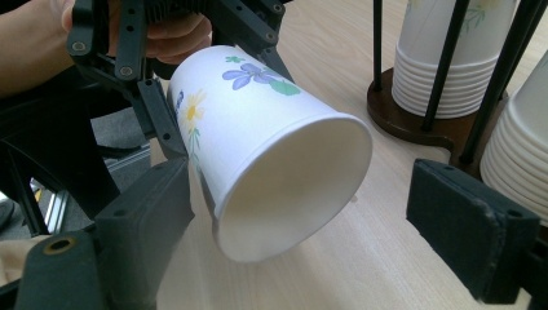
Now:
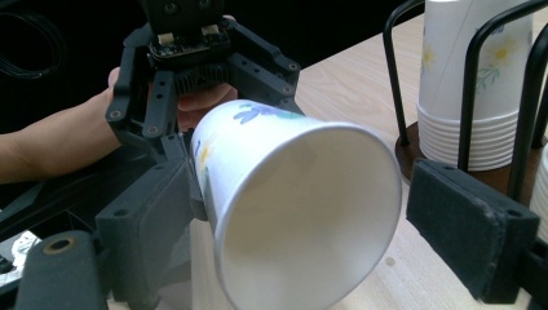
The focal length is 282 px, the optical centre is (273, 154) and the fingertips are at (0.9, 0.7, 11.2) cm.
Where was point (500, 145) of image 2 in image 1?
[470, 93]
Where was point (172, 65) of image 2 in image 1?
out of view
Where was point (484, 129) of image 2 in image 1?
[458, 76]
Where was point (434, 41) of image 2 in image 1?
out of view
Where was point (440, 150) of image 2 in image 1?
[411, 96]
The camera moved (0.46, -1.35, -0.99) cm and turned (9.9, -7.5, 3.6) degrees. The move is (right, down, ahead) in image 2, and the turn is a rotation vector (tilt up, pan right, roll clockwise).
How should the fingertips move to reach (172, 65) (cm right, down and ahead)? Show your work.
Match in image 1: out of view, so can't triangulate
Estimated depth ≈ 16.8 cm
Right of the camera = (x − centre x) × depth / focal length = (172 − 273) × 16.8 / 282 = -6.0 cm
Down from the camera = (y − centre y) × depth / focal length = (65 − 154) × 16.8 / 282 = -5.3 cm
Offset = (right, down, depth) − fingertips = (-6.0, -5.3, 16.8) − (0.9, 0.7, 11.2) = (-6.9, -6.0, 5.6) cm
If I closed now, would that point be between the fingertips? no
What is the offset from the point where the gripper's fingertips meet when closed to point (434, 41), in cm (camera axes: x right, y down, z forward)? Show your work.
Match in image 1: out of view, so can't triangulate
Estimated depth ≈ 18.4 cm
Right of the camera = (x − centre x) × depth / focal length = (434 − 273) × 18.4 / 282 = 10.5 cm
Down from the camera = (y − centre y) × depth / focal length = (41 − 154) × 18.4 / 282 = -7.4 cm
Offset = (right, down, depth) − fingertips = (10.5, -7.4, 18.4) − (0.9, 0.7, 11.2) = (9.6, -8.1, 7.2) cm
If I closed now, would that point be between the fingertips? no
